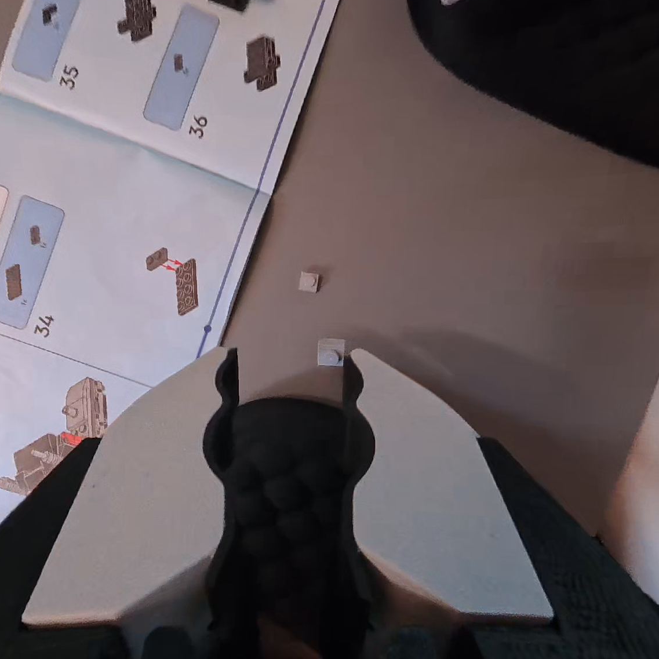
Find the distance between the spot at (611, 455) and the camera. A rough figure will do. 23 cm.
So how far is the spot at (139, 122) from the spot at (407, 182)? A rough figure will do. 12 cm.
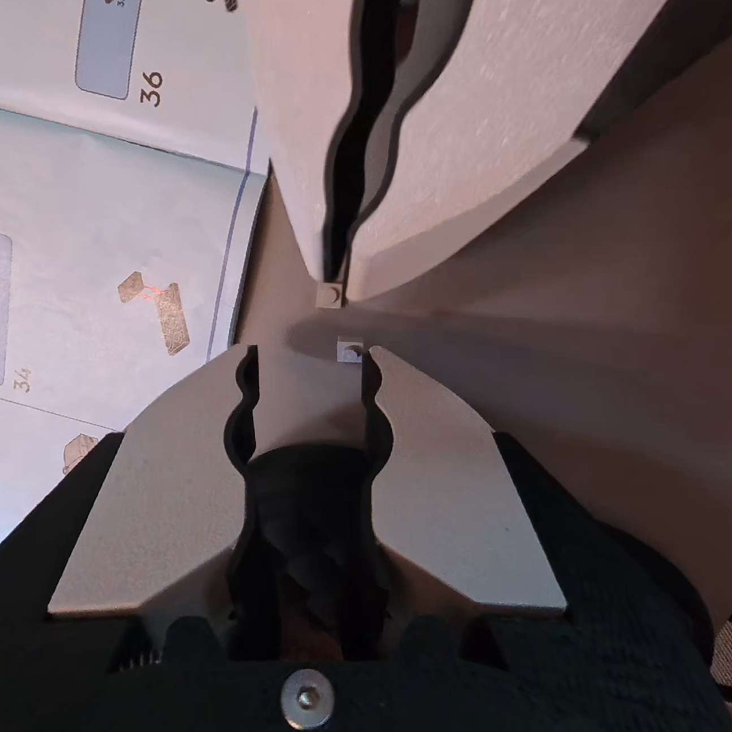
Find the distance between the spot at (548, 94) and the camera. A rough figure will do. 7 cm.
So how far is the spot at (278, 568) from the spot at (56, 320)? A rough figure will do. 12 cm.
